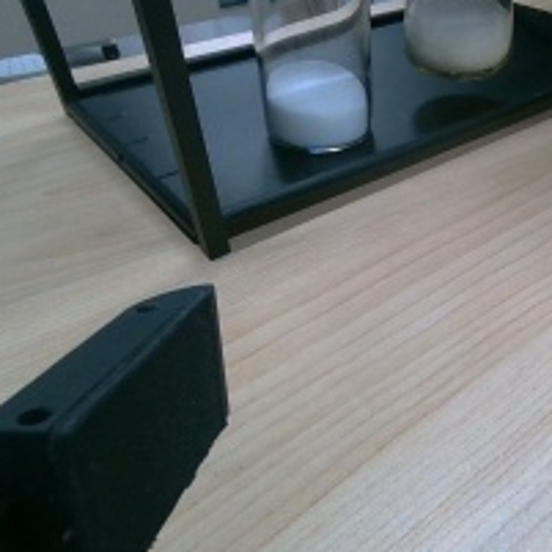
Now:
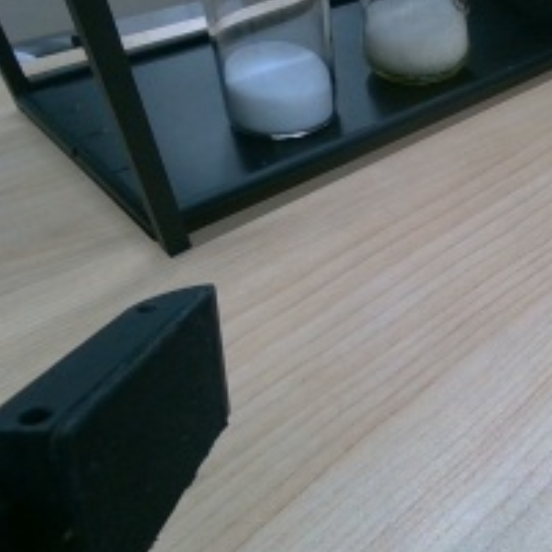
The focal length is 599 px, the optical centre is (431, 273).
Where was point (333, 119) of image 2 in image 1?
[367, 136]
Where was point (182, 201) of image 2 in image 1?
[226, 207]
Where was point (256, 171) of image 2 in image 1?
[295, 182]
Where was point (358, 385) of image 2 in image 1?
[389, 389]
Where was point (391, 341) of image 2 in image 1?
[421, 349]
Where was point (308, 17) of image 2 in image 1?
[348, 38]
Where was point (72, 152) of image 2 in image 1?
[118, 157]
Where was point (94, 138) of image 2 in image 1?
[139, 145]
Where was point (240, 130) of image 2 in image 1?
[279, 143]
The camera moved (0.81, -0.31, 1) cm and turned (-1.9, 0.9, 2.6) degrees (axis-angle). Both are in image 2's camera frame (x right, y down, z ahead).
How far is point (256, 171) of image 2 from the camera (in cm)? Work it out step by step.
Same point in image 1: (295, 182)
Lens distortion: small
Without the rotation = (295, 182) rotated by (1.9, -0.9, -2.6) degrees = (280, 168)
Disparity in x = 280 - 256 = 24 px
Pixels from centre = 280 - 431 = -151 px
Depth = (focal length * move right - pixels from centre * move ahead) / disparity = (599 * 0.81 - (-151) * 1) / 24 = (485.19 - (-151)) / 24 = 636.19 / 24 = 26.5 cm
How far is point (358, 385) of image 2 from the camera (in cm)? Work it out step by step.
Same point in image 1: (389, 389)
Lens distortion: small
Without the rotation = (389, 389) rotated by (1.9, -0.9, -2.6) degrees = (385, 371)
Disparity in x = 385 - 358 = 27 px
Pixels from centre = 385 - 431 = -46 px
Depth = (focal length * move right - pixels from centre * move ahead) / disparity = (599 * 0.81 - (-46) * 1) / 27 = (485.19 - (-46)) / 27 = 531.19 / 27 = 19.7 cm
